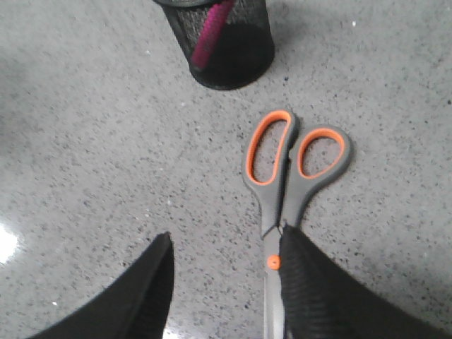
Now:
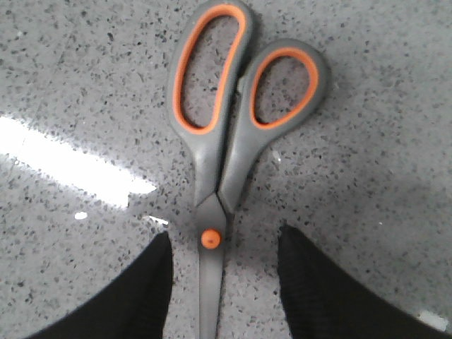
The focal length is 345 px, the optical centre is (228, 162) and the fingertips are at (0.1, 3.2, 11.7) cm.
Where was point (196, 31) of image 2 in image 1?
[260, 128]
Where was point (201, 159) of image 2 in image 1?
[265, 202]
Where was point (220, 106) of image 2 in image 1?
[277, 166]
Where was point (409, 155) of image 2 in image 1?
[436, 195]
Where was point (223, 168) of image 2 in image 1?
[281, 207]
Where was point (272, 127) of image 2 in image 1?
[314, 177]
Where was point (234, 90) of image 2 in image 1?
[287, 157]
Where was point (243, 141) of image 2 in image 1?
[294, 187]
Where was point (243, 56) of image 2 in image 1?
[291, 138]
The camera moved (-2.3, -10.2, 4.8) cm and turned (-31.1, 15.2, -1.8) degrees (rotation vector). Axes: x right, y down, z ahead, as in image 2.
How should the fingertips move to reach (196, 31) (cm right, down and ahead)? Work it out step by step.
In image 1: (260, 128)
Lens distortion: small
Without the rotation = (260, 128) rotated by (31.1, -15.2, 1.8) degrees = (167, -99)
Parallax in y = -99 − 31 = -130 px
Pixels from centre = -99 − 162 = -261 px
Depth = (focal length × move down − pixels from centre × move ahead) ÷ parallax = (345 × (-10.2) − (-261) × 4.8) ÷ (-130) = (-3519 − (-1252.8)) ÷ (-130) = -2266.2 ÷ (-130) = 17.4 cm
Right of the camera = (x − centre x) × depth ÷ focal length = (196 − 228) × 17.4 ÷ 345 = -1.6 cm
Down from the camera = (y − centre y) × depth ÷ focal length = (31 − 162) × 17.4 ÷ 345 = -6.6 cm
Offset = (right, down, depth) − fingertips = (-1.6, -6.6, 17.4) − (0.1, 3.2, 11.7) = (-1.7, -9.8, 5.7) cm
Would closing now pinch that exact spot? no
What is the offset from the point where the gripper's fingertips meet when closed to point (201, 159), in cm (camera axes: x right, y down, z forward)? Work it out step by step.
In image 1: (265, 202)
Lens distortion: small
Without the rotation = (265, 202) rotated by (31.1, -15.2, 1.8) degrees = (171, 3)
Parallax in y = 3 − 159 = -156 px
Pixels from centre = 3 − 162 = -159 px
Depth = (focal length × move down − pixels from centre × move ahead) ÷ parallax = (345 × (-10.2) − (-159) × 4.8) ÷ (-156) = (-3519 − (-763.2)) ÷ (-156) = -2755.8 ÷ (-156) = 17.7 cm
Right of the camera = (x − centre x) × depth ÷ focal length = (201 − 228) × 17.7 ÷ 345 = -1.4 cm
Down from the camera = (y − centre y) × depth ÷ focal length = (159 − 162) × 17.7 ÷ 345 = -0.2 cm
Offset = (right, down, depth) − fingertips = (-1.4, -0.2, 17.7) − (0.1, 3.2, 11.7) = (-1.5, -3.4, 6.0) cm
Would closing now pinch that exact spot? no
